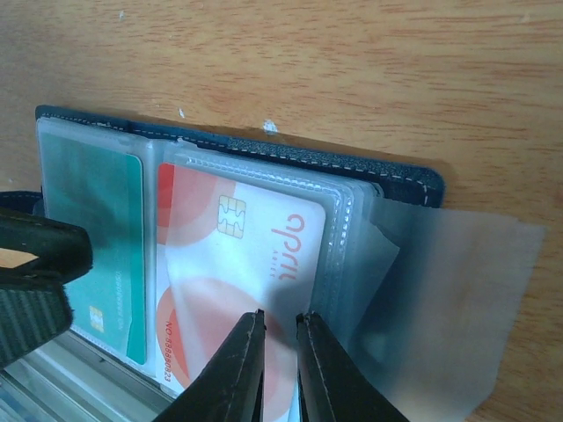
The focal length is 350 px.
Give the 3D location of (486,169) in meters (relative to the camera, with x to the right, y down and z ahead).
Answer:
(0.045, -0.008, 0.074)

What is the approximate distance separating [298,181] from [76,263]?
0.09 m

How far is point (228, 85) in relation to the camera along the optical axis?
101 millimetres

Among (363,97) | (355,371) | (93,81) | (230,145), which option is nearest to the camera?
(355,371)

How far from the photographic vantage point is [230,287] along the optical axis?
0.336ft

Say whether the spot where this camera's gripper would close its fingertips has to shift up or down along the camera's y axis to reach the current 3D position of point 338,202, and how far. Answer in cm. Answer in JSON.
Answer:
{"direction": "up", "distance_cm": 3.5}

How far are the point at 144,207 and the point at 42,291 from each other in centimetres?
3.9

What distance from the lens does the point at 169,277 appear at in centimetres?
11.6

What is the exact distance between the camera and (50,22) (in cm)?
13.4

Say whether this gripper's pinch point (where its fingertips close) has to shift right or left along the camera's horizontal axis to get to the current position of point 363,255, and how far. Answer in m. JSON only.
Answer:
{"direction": "right", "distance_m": 0.020}

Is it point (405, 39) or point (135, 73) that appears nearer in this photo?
point (405, 39)

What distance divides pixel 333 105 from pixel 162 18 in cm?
6.4

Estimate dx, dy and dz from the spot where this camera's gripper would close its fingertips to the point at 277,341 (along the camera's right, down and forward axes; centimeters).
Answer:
(-0.1, 0.4, 0.3)

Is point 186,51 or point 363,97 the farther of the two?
point 186,51

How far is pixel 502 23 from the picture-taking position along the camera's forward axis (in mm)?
67

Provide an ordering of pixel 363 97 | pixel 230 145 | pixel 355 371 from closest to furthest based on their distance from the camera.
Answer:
1. pixel 355 371
2. pixel 363 97
3. pixel 230 145

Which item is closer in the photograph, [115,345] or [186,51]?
[186,51]

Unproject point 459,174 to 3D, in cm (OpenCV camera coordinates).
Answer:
(4.0, -0.8, 7.7)

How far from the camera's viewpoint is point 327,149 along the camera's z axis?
9.1cm

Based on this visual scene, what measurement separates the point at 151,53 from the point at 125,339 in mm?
108

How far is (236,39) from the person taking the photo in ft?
0.32

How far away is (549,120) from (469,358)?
5.7cm

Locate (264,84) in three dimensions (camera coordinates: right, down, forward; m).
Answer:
(-0.004, -0.034, 0.095)

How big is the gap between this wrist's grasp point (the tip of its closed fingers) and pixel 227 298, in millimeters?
20

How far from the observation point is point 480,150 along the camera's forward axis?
74 millimetres

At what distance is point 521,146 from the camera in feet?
0.23
